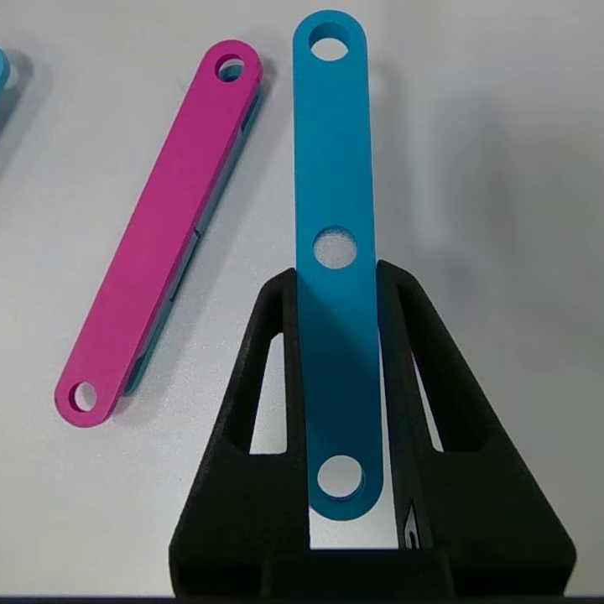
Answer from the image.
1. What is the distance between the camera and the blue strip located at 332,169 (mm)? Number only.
130
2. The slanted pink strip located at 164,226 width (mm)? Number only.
20
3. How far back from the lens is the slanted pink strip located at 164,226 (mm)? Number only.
169
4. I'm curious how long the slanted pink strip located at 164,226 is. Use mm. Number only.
129
